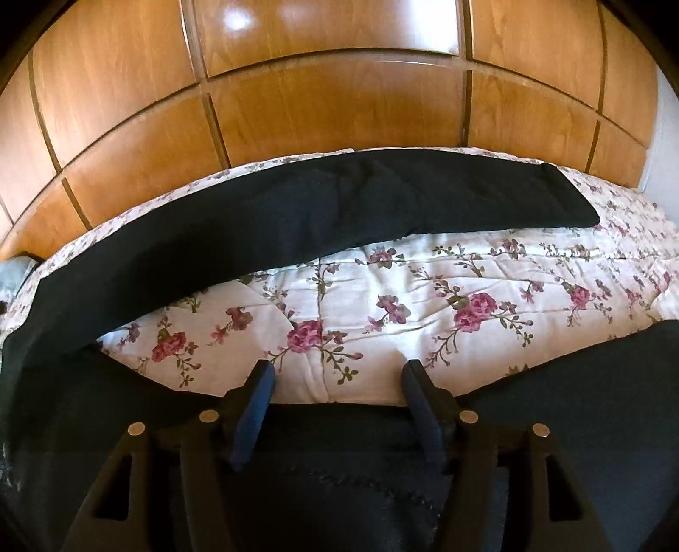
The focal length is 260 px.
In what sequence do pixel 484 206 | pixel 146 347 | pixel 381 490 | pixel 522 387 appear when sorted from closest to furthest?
1. pixel 381 490
2. pixel 522 387
3. pixel 146 347
4. pixel 484 206

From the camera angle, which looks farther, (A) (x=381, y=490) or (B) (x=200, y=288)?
(B) (x=200, y=288)

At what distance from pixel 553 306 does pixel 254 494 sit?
0.192 m

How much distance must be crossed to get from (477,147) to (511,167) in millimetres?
169

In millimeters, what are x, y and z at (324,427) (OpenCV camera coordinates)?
(-6, 55, 99)

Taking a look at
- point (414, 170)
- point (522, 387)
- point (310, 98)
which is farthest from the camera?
point (310, 98)

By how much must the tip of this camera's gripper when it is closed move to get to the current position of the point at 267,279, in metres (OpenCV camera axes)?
(-0.047, -0.047, 0.038)

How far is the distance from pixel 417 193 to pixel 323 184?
0.073 m

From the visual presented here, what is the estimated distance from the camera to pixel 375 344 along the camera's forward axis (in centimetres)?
12.9

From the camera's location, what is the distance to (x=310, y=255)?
0.168m

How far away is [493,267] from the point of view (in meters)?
0.153

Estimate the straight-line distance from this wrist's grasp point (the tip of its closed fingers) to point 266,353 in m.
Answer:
0.039

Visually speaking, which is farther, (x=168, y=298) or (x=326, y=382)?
(x=168, y=298)

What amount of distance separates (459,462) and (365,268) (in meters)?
0.127

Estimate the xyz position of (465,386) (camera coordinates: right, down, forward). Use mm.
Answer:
(60, 43, 108)

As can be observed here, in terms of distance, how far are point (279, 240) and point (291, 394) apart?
9.8 cm

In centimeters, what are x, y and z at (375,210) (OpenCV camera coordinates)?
(2.7, -6.0, 17.9)

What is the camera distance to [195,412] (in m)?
0.105

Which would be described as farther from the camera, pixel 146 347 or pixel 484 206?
pixel 484 206

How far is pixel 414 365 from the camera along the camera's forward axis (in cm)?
10.6

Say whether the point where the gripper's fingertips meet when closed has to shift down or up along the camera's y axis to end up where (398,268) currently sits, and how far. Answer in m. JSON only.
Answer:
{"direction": "up", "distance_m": 0.054}

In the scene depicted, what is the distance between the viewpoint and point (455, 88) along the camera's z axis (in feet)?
0.904

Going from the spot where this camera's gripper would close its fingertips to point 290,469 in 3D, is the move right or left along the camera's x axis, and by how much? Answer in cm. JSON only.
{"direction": "left", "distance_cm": 1.9}

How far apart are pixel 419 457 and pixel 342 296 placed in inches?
3.80

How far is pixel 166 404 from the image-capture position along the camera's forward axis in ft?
0.350

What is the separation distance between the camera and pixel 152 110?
0.831ft

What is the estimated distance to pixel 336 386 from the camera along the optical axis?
0.116 m
